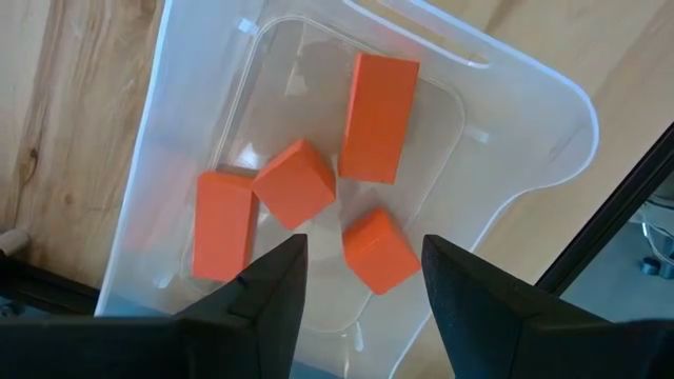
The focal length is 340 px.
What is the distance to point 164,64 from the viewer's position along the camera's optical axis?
0.562 feet

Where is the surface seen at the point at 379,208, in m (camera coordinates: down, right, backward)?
(0.009, 0.023, -0.197)

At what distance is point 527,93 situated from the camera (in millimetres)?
185

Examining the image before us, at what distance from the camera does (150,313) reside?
0.22 meters

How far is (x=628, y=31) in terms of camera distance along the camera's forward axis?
0.18 metres

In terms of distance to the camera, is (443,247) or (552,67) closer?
(443,247)

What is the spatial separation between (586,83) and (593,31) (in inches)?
1.03

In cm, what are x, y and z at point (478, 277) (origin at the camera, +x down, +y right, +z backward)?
(1.9, 3.1, -7.6)

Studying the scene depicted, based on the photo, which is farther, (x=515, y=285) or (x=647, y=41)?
(x=647, y=41)

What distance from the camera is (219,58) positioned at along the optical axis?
0.17 metres

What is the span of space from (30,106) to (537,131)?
274 mm

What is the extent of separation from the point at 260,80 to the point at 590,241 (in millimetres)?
227

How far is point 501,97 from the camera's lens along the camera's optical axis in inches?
7.28

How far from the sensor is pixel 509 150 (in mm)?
196

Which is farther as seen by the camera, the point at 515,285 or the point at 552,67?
the point at 552,67

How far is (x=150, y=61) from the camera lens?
6.71 inches

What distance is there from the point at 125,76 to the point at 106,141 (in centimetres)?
3.8
